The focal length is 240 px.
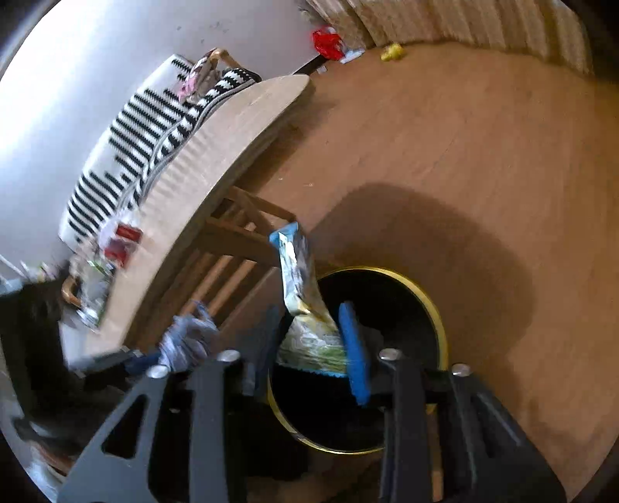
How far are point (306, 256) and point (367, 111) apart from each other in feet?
3.479

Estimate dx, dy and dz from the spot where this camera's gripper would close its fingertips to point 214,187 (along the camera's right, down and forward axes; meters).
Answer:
(-0.100, -0.105, 0.095)

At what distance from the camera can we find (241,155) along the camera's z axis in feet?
0.735

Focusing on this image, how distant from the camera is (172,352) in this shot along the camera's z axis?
174 millimetres

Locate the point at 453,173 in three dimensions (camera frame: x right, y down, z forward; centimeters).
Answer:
(41.1, -23.1, 56.7)

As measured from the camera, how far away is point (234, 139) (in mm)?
266

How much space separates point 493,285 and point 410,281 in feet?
0.996

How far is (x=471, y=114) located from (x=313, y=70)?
65.83 inches

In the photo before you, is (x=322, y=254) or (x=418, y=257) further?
(x=322, y=254)

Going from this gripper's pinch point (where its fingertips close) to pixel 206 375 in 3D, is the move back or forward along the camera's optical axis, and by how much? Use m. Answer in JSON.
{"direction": "back", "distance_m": 0.064}

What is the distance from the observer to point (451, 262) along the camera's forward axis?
48.2 centimetres

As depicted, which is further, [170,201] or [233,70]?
[233,70]

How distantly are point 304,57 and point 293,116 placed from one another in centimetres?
202.2

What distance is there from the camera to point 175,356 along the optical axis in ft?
0.572

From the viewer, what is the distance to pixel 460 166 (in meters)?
0.562

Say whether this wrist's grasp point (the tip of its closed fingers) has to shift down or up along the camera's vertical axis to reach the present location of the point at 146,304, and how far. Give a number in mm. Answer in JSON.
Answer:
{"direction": "down", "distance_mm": 26}

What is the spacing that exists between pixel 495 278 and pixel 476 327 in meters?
0.118

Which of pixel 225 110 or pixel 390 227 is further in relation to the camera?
pixel 390 227

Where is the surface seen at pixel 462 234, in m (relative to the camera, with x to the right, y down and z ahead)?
(0.369, -0.048, 0.492)

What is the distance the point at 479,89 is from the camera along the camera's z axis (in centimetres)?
60.7

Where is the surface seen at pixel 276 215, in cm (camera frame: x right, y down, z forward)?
(-11.9, -13.2, 80.6)

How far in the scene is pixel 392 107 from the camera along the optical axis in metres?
0.846

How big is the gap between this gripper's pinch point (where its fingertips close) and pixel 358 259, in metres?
0.526

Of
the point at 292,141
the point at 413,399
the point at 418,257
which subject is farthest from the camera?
the point at 292,141

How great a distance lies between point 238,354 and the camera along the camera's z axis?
3.06 inches

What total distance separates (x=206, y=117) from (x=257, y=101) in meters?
0.768

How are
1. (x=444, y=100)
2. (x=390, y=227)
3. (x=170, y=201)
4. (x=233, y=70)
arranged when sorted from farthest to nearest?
1. (x=233, y=70)
2. (x=444, y=100)
3. (x=390, y=227)
4. (x=170, y=201)
